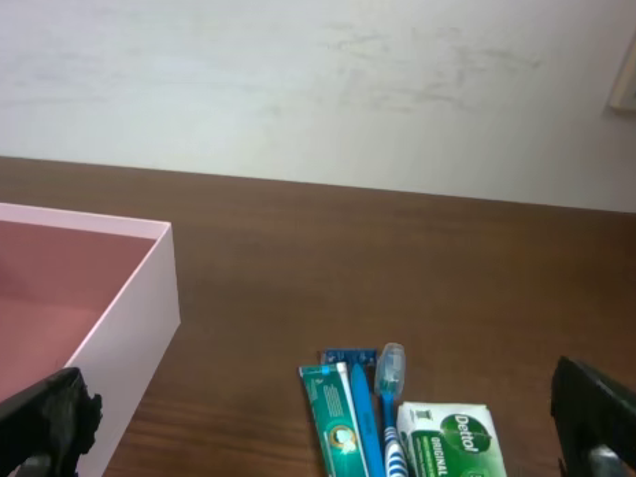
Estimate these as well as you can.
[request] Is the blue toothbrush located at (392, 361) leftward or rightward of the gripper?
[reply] Right.
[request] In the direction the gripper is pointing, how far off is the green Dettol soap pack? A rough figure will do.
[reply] 110 mm.
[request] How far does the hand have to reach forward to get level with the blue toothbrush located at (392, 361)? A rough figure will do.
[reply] 170 mm.
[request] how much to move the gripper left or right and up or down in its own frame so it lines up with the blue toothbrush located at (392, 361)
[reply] 62 mm right; 139 mm down.
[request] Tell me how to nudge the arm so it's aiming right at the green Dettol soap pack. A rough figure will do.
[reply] 82 mm right; 137 mm down.
